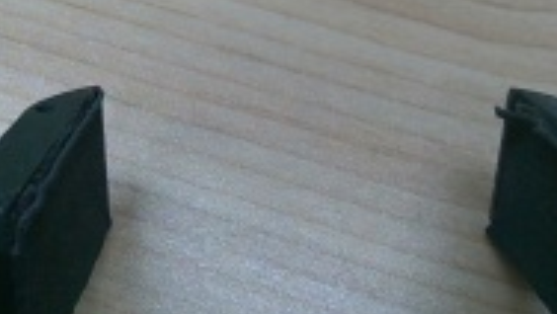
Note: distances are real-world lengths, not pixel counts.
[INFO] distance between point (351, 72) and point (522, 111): 1.7 inches
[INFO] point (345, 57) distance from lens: 4.8 inches
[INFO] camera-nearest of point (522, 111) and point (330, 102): point (522, 111)
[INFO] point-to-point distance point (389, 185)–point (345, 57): 1.0 inches
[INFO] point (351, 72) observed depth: 4.7 inches
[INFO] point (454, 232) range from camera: 4.3 inches
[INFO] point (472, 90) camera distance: 4.7 inches
